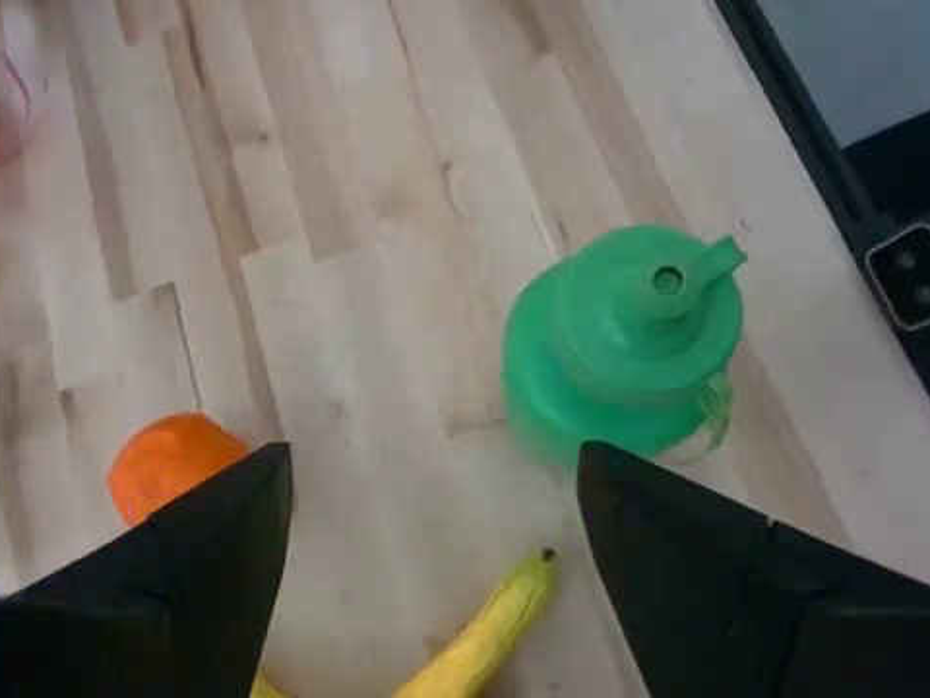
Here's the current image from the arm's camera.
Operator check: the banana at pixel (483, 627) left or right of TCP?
Right
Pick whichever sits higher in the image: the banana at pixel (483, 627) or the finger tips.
The finger tips
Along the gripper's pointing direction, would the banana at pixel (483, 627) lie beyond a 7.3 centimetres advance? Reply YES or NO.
YES
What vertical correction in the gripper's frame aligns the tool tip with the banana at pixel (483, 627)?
15.9 centimetres down
